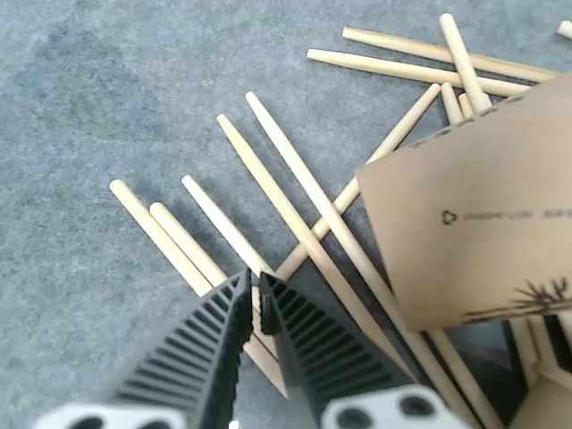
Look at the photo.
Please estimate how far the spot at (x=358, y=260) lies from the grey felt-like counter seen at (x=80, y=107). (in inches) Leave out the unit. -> 4.8
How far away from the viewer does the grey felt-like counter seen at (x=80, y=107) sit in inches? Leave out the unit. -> 6.2
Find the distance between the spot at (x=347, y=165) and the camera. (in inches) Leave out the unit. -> 5.9
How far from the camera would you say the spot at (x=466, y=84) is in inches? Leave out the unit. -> 6.0
